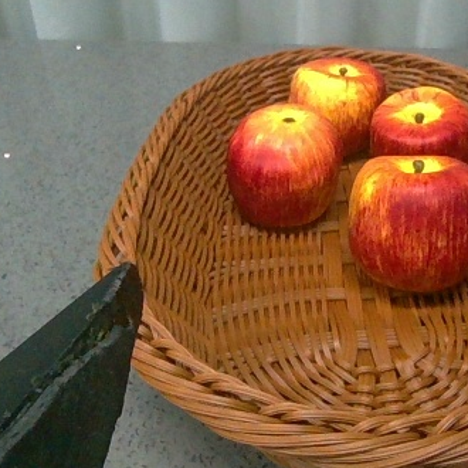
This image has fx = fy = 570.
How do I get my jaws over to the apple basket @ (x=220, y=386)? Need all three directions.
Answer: 4.0 cm to the left, 8.3 cm down and 4.0 cm forward.
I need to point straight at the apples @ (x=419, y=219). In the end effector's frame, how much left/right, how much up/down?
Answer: Move 3.7 cm to the right and 8.6 cm down.
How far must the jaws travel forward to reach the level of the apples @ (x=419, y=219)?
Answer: The apples @ (x=419, y=219) are 13.2 cm ahead.
